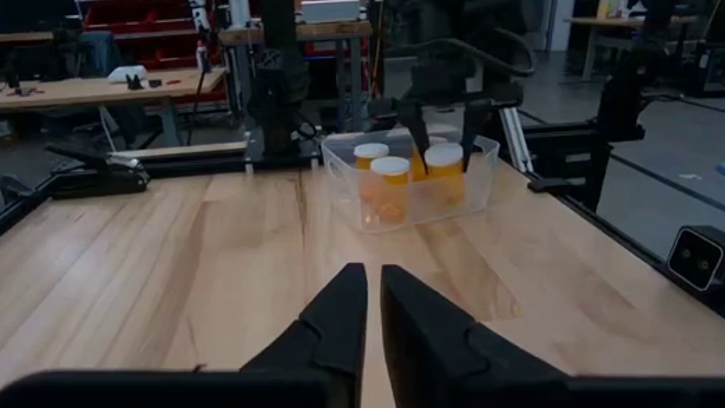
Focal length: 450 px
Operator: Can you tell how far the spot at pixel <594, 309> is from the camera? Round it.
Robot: 39 centimeters
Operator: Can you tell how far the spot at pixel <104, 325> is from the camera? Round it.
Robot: 37 centimeters
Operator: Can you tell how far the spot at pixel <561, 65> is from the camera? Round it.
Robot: 524 centimeters
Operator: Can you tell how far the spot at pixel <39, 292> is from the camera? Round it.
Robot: 43 centimeters
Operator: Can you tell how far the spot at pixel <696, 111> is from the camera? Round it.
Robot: 420 centimeters
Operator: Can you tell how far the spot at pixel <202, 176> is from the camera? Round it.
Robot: 71 centimeters
